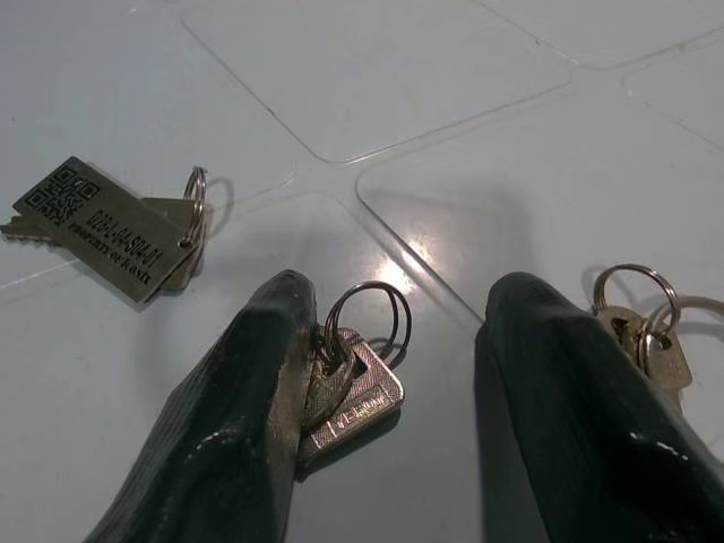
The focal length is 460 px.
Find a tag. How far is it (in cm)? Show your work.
Position in the image: (92, 215)
Edges: (80, 258), (129, 193)
Size in pixels = √((129 - 80)² + (258 - 193)²) = 81 px
Real size ≈ 2.1 cm
Distance = focal length · real size / size in pixels = 460 · 2.1 / 81 = 11.9 cm
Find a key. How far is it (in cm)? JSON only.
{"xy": [376, 396], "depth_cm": 8.9}
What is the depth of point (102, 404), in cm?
9.3
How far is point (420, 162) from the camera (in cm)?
13.6
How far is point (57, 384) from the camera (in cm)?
9.5
